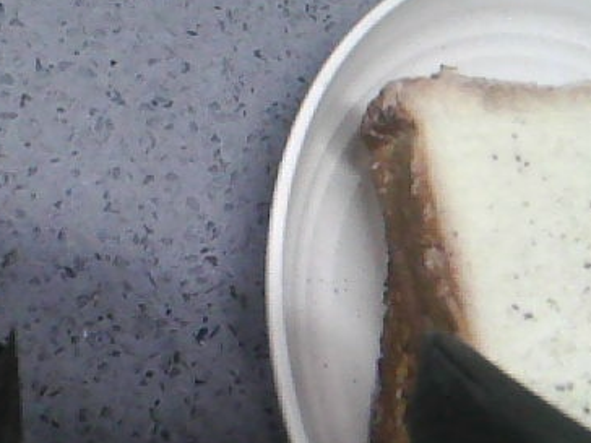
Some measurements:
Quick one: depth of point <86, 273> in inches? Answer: Close to 6.6 inches.
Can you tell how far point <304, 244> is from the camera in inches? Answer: Around 7.3 inches.
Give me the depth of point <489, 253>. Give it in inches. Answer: I'd estimate 6.4 inches.
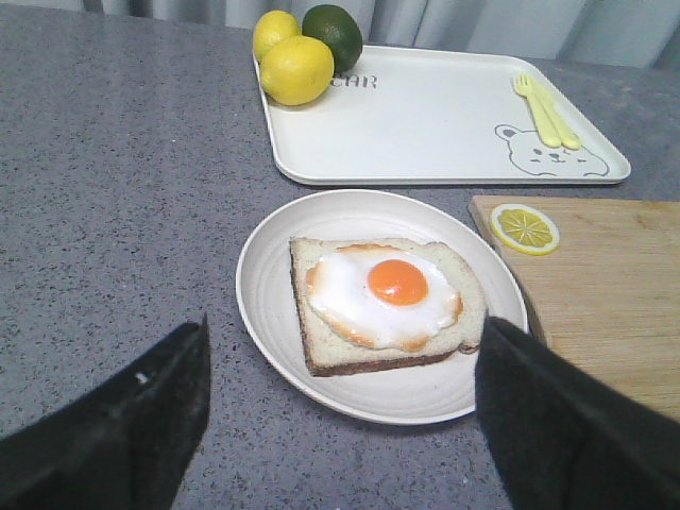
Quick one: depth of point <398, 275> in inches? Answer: Close to 13.8 inches.
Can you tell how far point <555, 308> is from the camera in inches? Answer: Around 15.0 inches.
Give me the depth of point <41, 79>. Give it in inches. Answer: I'd estimate 19.8 inches.
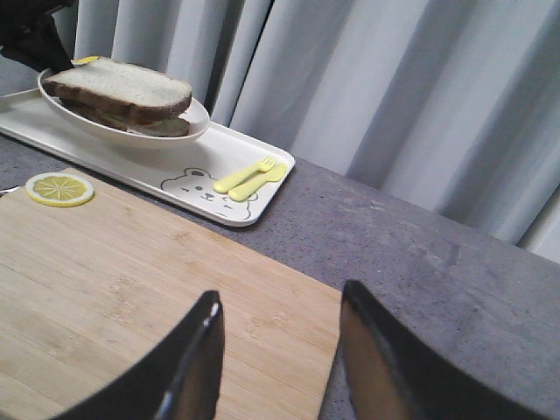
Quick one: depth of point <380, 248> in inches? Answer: Close to 21.8 inches.
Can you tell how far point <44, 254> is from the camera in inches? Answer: Around 13.6 inches.
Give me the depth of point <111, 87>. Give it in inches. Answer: I'd estimate 19.6 inches.
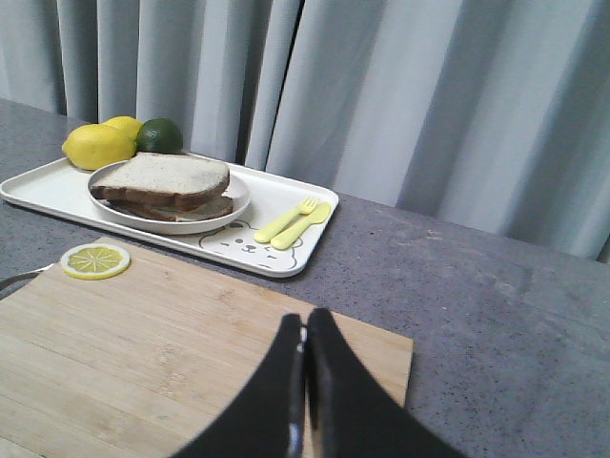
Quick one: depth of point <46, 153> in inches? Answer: Close to 26.8 inches.
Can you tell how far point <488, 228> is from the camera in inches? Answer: Around 28.7 inches.
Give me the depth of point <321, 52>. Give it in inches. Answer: I'd estimate 27.4 inches.
